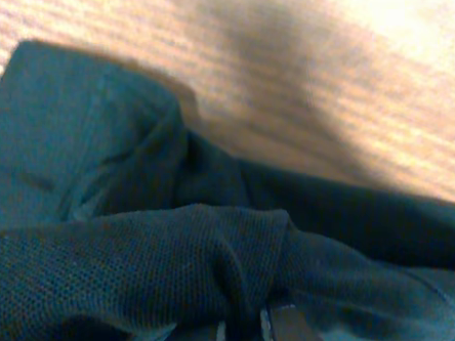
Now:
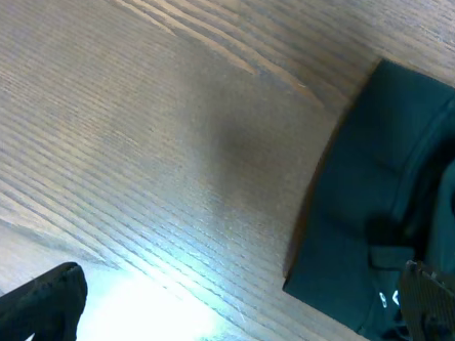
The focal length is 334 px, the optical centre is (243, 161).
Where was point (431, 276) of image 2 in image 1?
on the gripper
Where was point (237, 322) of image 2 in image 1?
out of view
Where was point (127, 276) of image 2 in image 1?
out of view
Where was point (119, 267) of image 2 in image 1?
out of view
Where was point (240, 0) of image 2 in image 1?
out of view
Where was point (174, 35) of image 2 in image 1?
out of view
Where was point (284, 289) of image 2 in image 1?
out of view
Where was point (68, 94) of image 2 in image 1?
out of view
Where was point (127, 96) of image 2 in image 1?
out of view
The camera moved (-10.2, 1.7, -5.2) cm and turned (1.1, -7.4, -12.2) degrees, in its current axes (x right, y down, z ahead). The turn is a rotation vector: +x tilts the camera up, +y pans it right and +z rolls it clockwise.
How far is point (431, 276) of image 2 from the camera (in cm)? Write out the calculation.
Match in image 1: it moves with the camera, so can't triangulate
Estimated depth ~ 8.0 cm
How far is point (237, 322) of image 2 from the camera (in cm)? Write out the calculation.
Match in image 1: out of view, so can't triangulate
Estimated depth ~ 24.3 cm
